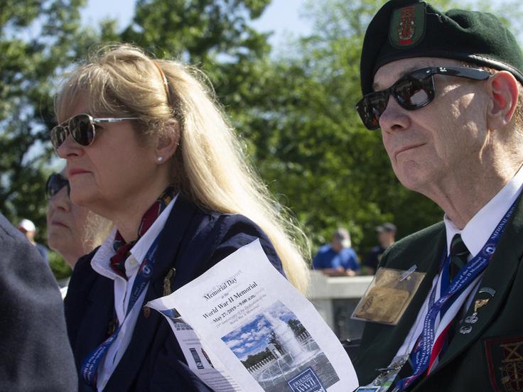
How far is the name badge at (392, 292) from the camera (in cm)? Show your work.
Edges: (413, 265), (379, 323)
Actual size ~ 26.8 cm
Apparent size = sqrt((413 - 379)**2 + (323 - 265)**2) = 67 px
Focal length ~ 780 px
Depth = focal length * actual size / apparent size = 780 * 26.8 / 67 = 312.0 cm
